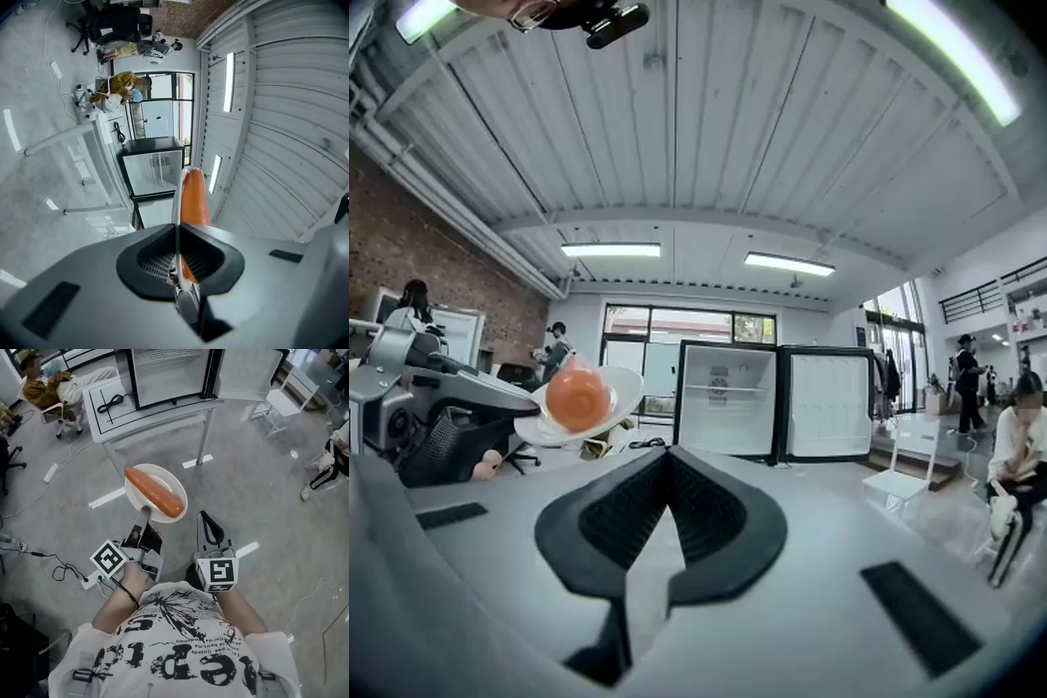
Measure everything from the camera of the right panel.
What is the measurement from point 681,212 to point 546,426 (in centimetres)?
231.5

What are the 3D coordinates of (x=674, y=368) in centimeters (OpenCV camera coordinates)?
(-38.6, 32.6, 334.3)

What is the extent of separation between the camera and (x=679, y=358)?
799 mm

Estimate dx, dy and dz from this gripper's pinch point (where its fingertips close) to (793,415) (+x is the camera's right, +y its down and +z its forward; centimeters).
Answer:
(38.7, 19.4, 63.2)

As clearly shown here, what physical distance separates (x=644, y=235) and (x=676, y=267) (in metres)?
0.90

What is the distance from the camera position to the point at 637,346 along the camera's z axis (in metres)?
3.90

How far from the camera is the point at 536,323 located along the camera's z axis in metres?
3.09

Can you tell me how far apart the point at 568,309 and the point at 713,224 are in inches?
128.26

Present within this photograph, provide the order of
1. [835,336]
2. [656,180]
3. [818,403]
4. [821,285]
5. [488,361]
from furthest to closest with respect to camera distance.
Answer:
[835,336] → [821,285] → [488,361] → [656,180] → [818,403]

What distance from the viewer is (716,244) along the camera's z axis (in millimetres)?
2579

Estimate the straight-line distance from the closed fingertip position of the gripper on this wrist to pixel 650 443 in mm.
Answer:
886

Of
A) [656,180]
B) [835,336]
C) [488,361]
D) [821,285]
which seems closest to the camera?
[656,180]

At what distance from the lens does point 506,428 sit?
122 millimetres

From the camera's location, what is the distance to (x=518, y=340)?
262.2cm

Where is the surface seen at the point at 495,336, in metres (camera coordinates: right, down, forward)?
(-2.836, -0.182, 2.094)

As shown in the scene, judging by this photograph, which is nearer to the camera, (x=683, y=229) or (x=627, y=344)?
(x=683, y=229)

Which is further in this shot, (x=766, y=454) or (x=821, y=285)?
(x=821, y=285)

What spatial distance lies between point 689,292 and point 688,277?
0.35 meters

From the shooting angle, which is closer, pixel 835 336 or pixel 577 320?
pixel 577 320

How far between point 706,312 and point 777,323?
1441mm

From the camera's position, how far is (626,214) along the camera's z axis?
183.8 cm

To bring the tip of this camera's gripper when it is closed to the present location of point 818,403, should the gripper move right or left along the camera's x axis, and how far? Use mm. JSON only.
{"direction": "right", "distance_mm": 490}

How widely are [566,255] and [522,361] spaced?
1939 millimetres

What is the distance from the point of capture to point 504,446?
11.3 centimetres

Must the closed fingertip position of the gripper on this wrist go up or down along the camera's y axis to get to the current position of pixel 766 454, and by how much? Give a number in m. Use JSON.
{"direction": "down", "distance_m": 0.366}

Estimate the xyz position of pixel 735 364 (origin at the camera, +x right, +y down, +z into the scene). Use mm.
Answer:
(187, 78, 1028)

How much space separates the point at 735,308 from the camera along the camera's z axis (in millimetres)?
4074
